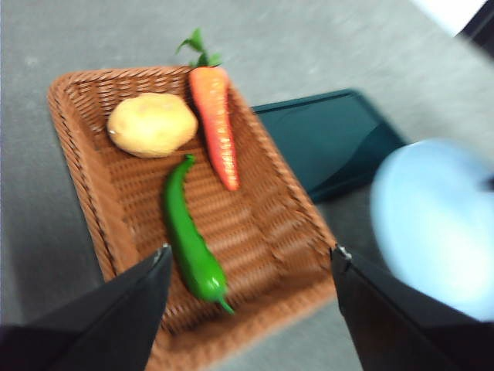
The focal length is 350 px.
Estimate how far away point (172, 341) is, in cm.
27.5
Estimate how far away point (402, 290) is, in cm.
9.4
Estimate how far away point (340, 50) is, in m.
0.66
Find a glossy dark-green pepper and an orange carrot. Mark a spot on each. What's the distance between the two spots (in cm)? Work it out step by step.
Glossy dark-green pepper: pixel (189, 236), depth ≈ 31.5 cm
Orange carrot: pixel (214, 124), depth ≈ 37.5 cm
Difference across the image ≈ 11.2 cm
Depth difference = 37.5 - 31.5 = 6.0 cm
Straight-line distance = sqrt(difference across the image^2 + depth difference^2) = sqrt(11.2^2 + 6.0^2) = 12.7 cm
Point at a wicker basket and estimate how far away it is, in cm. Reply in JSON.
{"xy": [86, 186], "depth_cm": 28.7}
